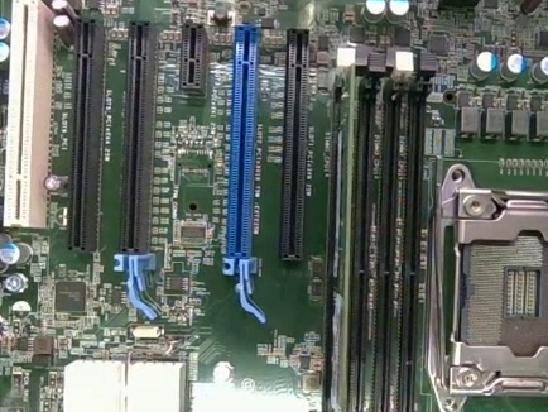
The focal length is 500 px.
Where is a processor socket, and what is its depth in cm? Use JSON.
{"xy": [522, 277], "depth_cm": 20.5}
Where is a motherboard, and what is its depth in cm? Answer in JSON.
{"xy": [280, 178], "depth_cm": 20.3}
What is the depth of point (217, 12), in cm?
19.8
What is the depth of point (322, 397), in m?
0.203
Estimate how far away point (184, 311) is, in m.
0.201
